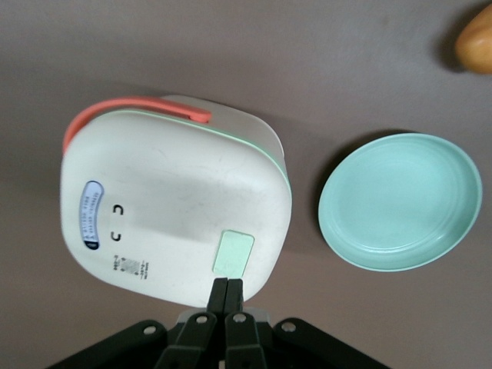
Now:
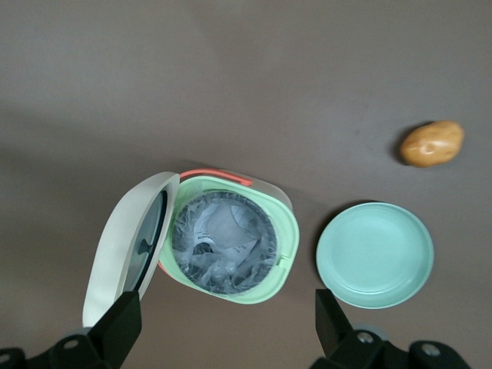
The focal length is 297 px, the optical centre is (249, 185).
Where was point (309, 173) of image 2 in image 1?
[307, 93]
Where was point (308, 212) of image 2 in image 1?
[306, 152]
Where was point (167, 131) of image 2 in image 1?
[83, 37]
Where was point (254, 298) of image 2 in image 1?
hidden
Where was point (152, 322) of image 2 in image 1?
[118, 293]
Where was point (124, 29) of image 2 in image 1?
out of view
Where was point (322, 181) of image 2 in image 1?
[327, 105]
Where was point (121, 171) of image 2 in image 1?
[30, 106]
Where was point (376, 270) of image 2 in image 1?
[397, 224]
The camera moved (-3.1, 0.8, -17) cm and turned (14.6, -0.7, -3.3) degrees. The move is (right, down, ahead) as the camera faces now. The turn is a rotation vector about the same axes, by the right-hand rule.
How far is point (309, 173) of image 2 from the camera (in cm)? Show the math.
Same point in image 1: (307, 93)
Lens distortion: small
With the camera's turn undone = (307, 93) rotated by (-14.6, 0.7, 3.3) degrees = (311, 175)
Parallax in x = 311 − 309 = 2 px, too small to triangulate
Depth ≈ 54.1 cm
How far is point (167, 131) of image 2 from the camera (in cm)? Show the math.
Same point in image 1: (83, 37)
Lens distortion: small
With the camera's turn undone = (83, 37) rotated by (-14.6, 0.7, 3.3) degrees = (108, 115)
Parallax in x = 108 − 167 = -59 px
Pixels from centre = 108 − 249 = -141 px
Depth = (focal length × move right − pixels from centre × move ahead) / parallax = (297 × (-3.1) − (-141) × (-17)) / (-59) = (-920.7 − 2397) / (-59) = -3317.7 / (-59) = 56.2 cm
